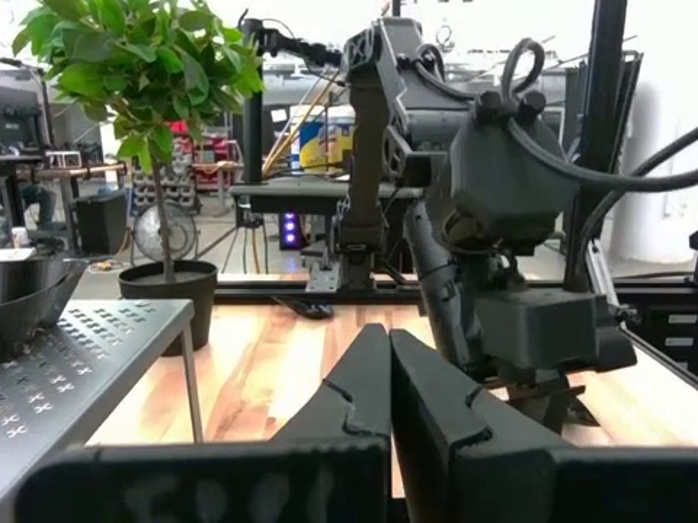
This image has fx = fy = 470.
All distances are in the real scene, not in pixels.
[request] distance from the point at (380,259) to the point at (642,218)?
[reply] 344.5 cm
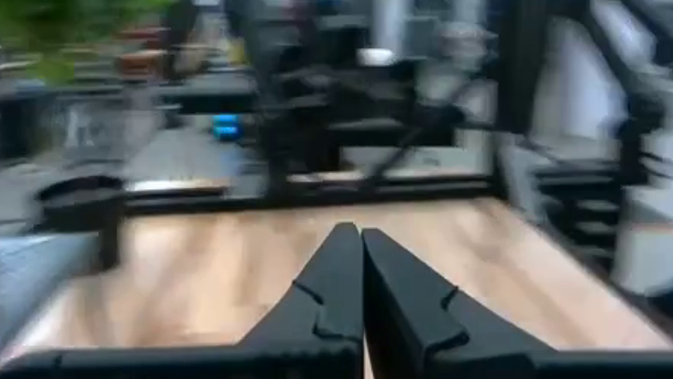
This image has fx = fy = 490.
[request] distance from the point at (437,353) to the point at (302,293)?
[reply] 2.2 cm
